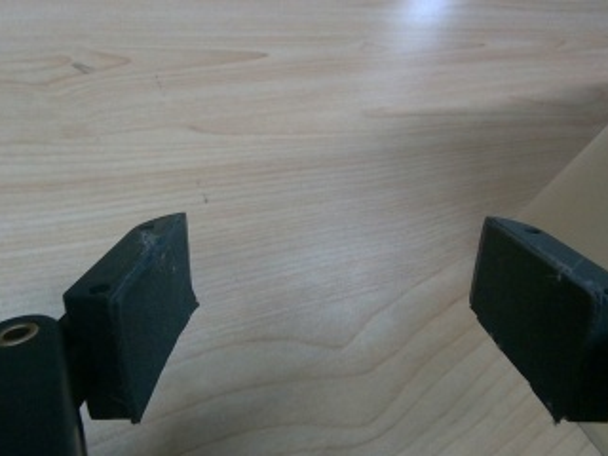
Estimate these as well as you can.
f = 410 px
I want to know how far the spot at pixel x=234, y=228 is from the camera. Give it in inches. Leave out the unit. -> 6.2
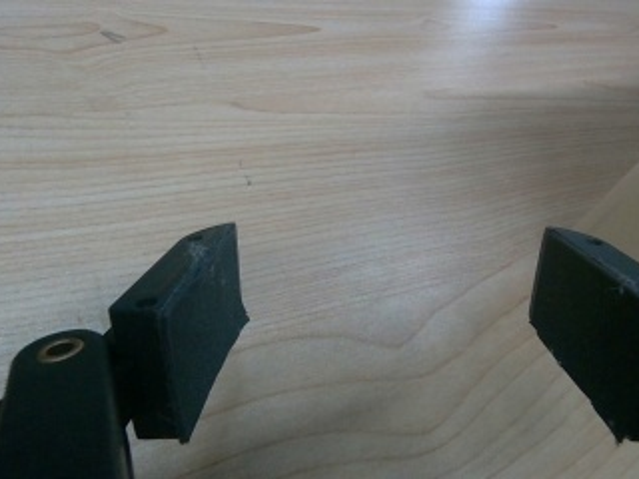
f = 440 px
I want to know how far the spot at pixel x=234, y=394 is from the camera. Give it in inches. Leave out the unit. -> 4.5
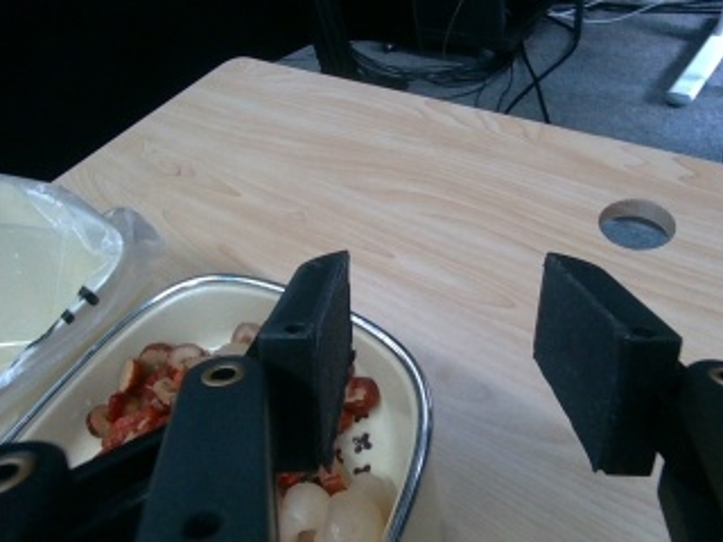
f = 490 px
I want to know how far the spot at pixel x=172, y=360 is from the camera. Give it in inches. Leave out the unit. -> 7.7
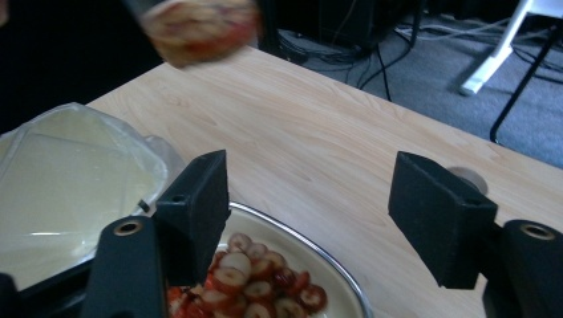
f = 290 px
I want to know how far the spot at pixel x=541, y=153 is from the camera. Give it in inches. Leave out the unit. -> 43.3
